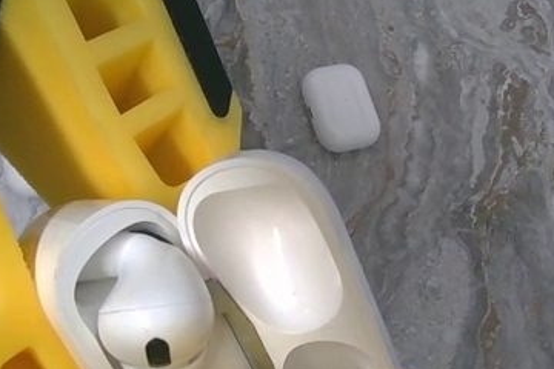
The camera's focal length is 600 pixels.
Of the white earbud near (157, 311) and the small white case near (345, 122), the more compact one in real life is the white earbud.
the depth move for the white earbud near (157, 311) to reach the small white case near (345, 122), relative to the camera, is farther
The white earbud near (157, 311) is the target; the vertical direction the small white case near (345, 122) needs to travel in the image is down.
In the photo, the white earbud near (157, 311) appears, relative to the small white case near (345, 122), more to the left.
